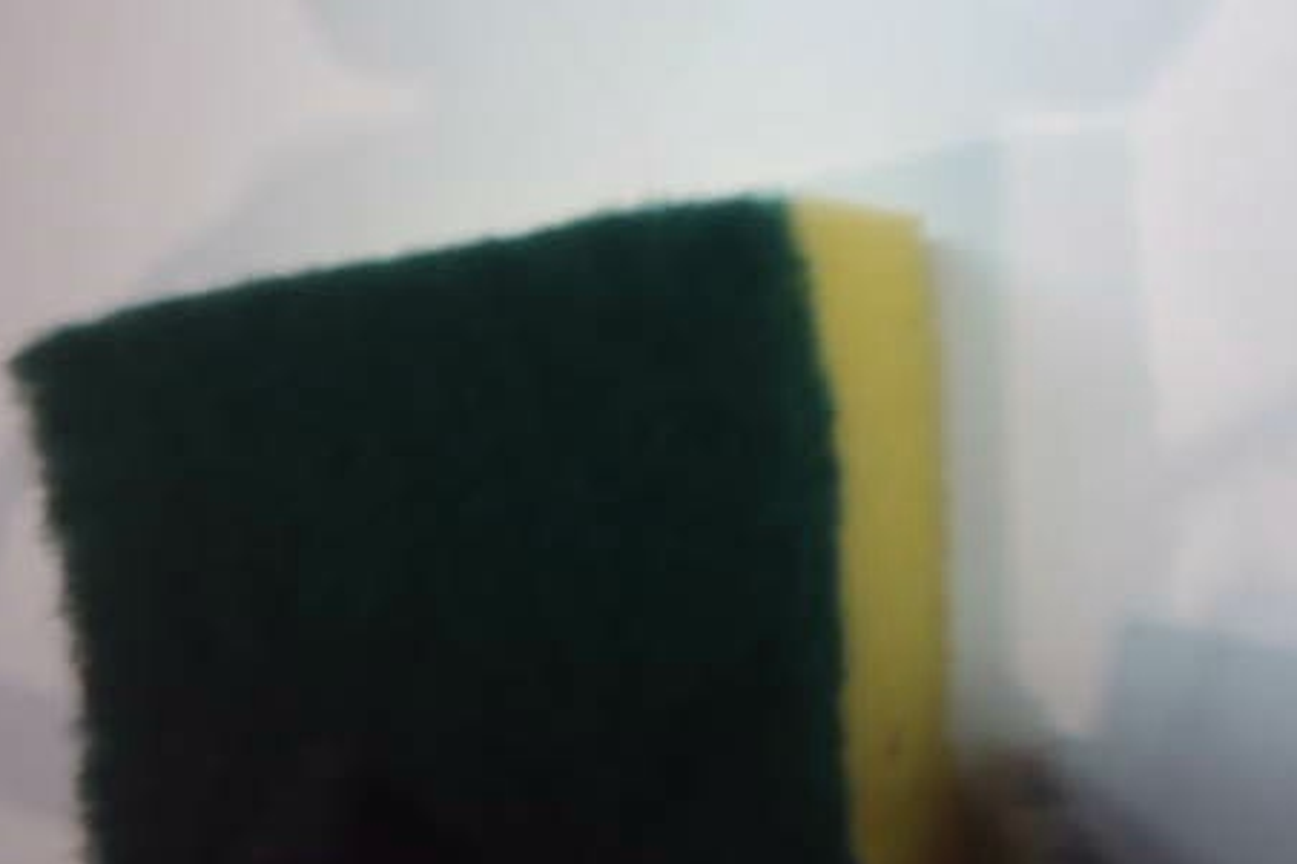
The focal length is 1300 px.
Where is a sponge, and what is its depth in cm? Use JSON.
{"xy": [506, 566], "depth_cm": 8.7}
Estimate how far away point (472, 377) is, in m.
0.09
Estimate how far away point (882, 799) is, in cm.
8.8
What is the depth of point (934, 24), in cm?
10.9
